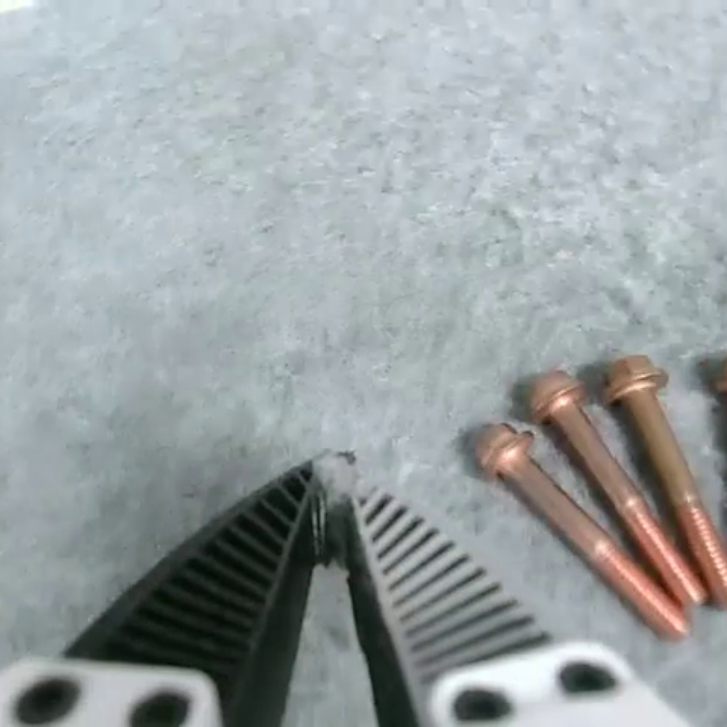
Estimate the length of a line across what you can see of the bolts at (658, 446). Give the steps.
Real span ≈ 7.1 cm
Edge pixels: (625, 358), (717, 603)
Apparent span = √((717 − 625)² + (603 − 358)²) = 262 px
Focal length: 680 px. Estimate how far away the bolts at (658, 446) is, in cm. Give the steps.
Depth = focal length × real span ÷ apparent span = 680 × 7.1 ÷ 262 = 18.4 cm
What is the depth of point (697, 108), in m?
0.26
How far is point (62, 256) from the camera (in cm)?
32.6
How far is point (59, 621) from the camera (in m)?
0.23
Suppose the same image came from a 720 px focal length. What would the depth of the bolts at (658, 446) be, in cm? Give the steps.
Depth = focal length × real span ÷ apparent span = 720 × 7.1 ÷ 262 = 19.5 cm
